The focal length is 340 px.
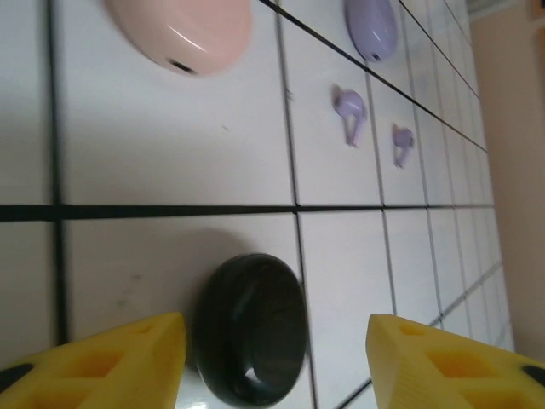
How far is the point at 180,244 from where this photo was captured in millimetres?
110

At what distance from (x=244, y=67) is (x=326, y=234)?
0.090 metres

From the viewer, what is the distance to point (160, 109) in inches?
4.33

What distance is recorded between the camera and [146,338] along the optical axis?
0.076m

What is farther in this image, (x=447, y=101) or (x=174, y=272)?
(x=447, y=101)

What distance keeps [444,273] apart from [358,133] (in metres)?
0.201

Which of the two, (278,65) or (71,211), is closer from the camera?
(71,211)

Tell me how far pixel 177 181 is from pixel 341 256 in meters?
0.107

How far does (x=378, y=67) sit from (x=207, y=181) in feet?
0.655

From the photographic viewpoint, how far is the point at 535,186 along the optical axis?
0.623 metres

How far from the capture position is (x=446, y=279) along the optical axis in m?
0.329

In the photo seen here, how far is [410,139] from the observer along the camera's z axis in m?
0.261

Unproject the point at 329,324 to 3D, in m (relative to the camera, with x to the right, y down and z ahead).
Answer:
(0.029, 0.059, 0.168)

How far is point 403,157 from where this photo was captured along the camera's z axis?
0.847ft

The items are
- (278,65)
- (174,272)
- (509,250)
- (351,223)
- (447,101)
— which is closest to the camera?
(174,272)

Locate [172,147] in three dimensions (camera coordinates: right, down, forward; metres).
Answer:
(-0.033, -0.019, 0.112)

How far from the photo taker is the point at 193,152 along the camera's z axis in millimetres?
118

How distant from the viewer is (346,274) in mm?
186

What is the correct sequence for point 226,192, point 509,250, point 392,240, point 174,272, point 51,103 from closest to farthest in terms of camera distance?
point 51,103 < point 174,272 < point 226,192 < point 392,240 < point 509,250

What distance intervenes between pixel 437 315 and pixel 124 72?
0.304m

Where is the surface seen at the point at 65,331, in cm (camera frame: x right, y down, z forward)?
(-5.1, 3.1, 8.2)

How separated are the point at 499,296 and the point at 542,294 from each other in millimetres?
158

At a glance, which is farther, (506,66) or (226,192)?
(506,66)
